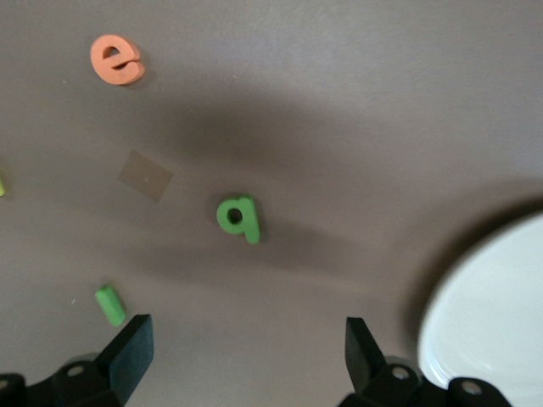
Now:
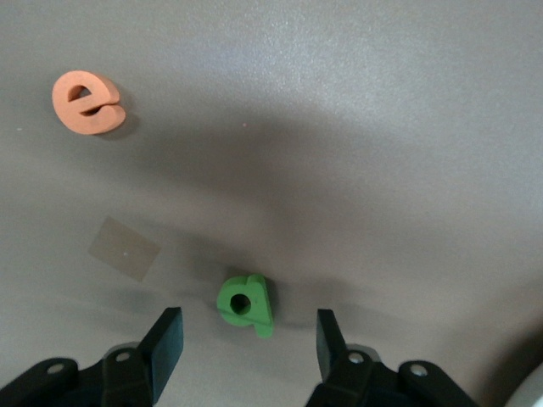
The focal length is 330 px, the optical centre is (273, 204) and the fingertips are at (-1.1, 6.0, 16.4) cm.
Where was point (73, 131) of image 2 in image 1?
[106, 82]
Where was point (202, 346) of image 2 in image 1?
[204, 251]
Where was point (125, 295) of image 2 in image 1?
[147, 213]
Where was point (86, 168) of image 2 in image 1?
[115, 111]
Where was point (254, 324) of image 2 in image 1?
[245, 232]
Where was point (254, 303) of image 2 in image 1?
[244, 215]
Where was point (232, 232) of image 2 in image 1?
[228, 161]
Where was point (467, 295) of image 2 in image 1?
[402, 215]
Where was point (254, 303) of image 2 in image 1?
[245, 215]
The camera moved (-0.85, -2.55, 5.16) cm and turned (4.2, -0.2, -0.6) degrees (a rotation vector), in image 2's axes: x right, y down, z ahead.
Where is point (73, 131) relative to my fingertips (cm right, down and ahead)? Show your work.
Same point in image 1: (106, 82)
Lens distortion: small
Corrected for the turn = (106, 82) rotated by (-4.2, 0.2, 0.6) degrees = (113, 107)
Parallax in x = 113 − 73 = 40 px
Pixels from centre = 113 − 273 = -160 px
Depth = (focal length × move right − pixels from centre × move ahead) / parallax = (330 × (-0.85) − (-160) × 5.16) / 40 = (-280.5 − (-825.6)) / 40 = 545.1 / 40 = 13.6 cm
Right of the camera = (x − centre x) × depth / focal length = (73 − 273) × 13.6 / 330 = -8.2 cm
Down from the camera = (y − centre y) × depth / focal length = (131 − 204) × 13.6 / 330 = -3.0 cm
From the fingertips = (right, down, depth) − fingertips = (-8.2, -3.0, 13.6) − (-1.1, 6.0, 16.4) = (-7.1, -9.0, -2.8) cm
Between the fingers? no
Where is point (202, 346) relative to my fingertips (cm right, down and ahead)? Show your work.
Same point in image 1: (204, 251)
Lens distortion: small
Corrected for the turn = (204, 251) rotated by (-4.2, 0.2, 0.6) degrees = (204, 275)
Parallax in y = 275 − 346 = -71 px
Pixels from centre = 275 − 204 = 71 px
Depth = (focal length × move down − pixels from centre × move ahead) / parallax = (330 × (-2.55) − 71 × 5.16) / (-71) = (-841.5 − 366.36) / (-71) = -1207.86 / (-71) = 17.0 cm
Right of the camera = (x − centre x) × depth / focal length = (202 − 273) × 17.0 / 330 = -3.7 cm
Down from the camera = (y − centre y) × depth / focal length = (346 − 204) × 17.0 / 330 = 7.3 cm
From the fingertips = (right, down, depth) − fingertips = (-3.7, 7.3, 17.0) − (-1.1, 6.0, 16.4) = (-2.6, 1.3, 0.6) cm
Between the fingers? maybe
